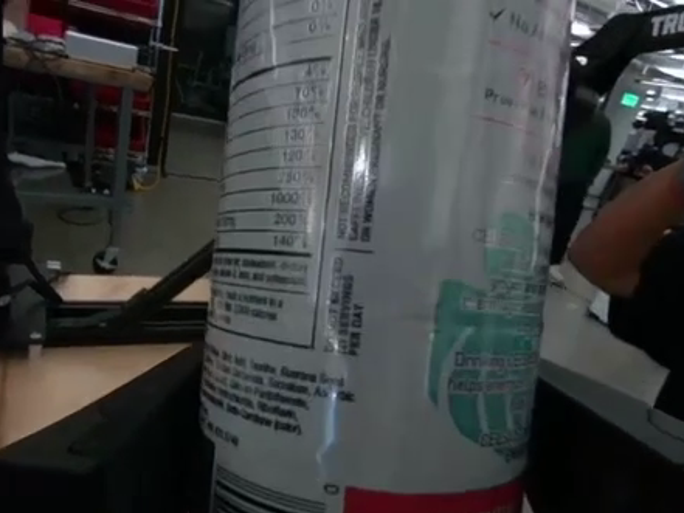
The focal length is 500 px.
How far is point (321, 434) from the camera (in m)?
0.072
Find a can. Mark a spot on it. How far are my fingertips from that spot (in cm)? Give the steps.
Where the fingertips would meet: pixel (366, 371), depth ≈ 11.0 cm
Can: pixel (386, 211), depth ≈ 7.2 cm
Ahead = object depth - fingertip depth = 7.2 - 11.0 = -3.8 cm
Right of the fingertips ≈ -0.1 cm
Down from the fingertips ≈ -2.9 cm
Total distance = sqrt(ahead^2 + right^2 + down^2) = sqrt((-3.8)^2 + (-0.1)^2 + (-2.9)^2) = 4.8 cm
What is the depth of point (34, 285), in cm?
55.7
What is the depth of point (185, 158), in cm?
479.6
